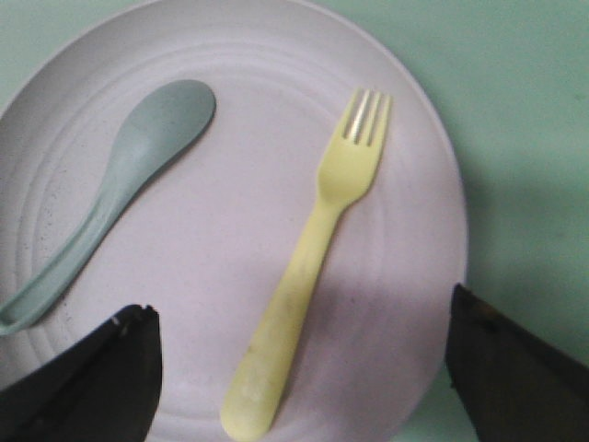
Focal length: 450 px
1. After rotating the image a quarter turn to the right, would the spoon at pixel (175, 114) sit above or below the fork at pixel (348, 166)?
above
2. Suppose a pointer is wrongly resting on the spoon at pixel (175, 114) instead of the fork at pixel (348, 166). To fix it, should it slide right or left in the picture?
right
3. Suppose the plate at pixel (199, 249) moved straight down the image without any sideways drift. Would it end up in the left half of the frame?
yes
